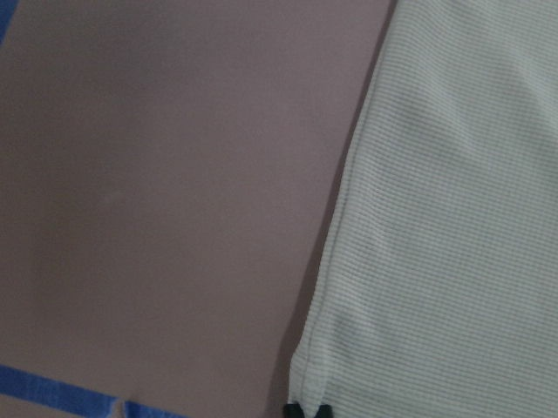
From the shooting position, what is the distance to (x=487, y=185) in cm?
18.7

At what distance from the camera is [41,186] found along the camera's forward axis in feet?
0.549

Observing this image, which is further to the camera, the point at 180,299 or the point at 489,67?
the point at 489,67

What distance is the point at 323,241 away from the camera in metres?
0.174

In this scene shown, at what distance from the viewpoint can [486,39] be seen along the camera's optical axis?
0.195 meters

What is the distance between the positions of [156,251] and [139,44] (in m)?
0.089

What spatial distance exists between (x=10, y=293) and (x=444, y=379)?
0.611 ft

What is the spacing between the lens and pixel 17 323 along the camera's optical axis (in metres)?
0.163

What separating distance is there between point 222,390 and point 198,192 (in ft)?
0.268

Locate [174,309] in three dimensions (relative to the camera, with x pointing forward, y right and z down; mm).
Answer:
(166, -43, 40)

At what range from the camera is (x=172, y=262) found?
0.549 feet

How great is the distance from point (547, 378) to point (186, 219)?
17.7 cm

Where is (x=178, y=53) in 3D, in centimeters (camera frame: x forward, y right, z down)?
(17.5, -4.4, -6.8)

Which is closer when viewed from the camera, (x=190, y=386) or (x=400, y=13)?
(x=190, y=386)

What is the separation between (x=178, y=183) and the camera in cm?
17.0

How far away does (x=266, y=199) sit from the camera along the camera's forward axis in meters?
0.171

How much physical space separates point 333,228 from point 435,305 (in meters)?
0.058

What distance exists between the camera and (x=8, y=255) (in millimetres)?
164

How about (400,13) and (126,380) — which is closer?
(126,380)

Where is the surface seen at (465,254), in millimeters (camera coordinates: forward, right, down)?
(184, 84, 20)
